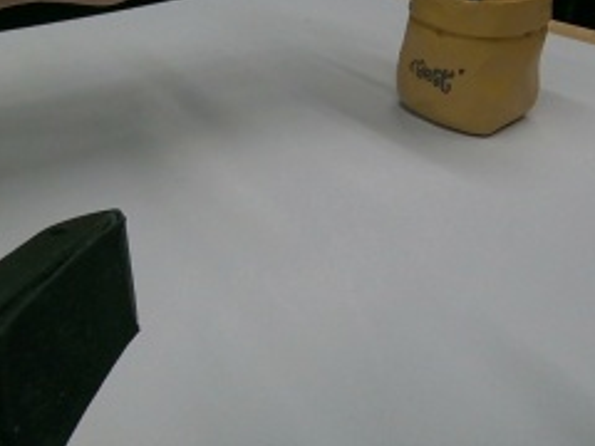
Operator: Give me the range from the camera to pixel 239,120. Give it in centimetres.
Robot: about 33.7 centimetres
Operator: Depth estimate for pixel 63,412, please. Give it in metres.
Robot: about 0.071 metres
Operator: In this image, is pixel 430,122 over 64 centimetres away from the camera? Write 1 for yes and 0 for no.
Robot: 0
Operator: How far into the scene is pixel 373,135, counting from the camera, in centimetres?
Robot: about 31.1 centimetres
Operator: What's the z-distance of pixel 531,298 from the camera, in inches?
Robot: about 7.8 inches
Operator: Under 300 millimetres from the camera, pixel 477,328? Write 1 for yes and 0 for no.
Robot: 1
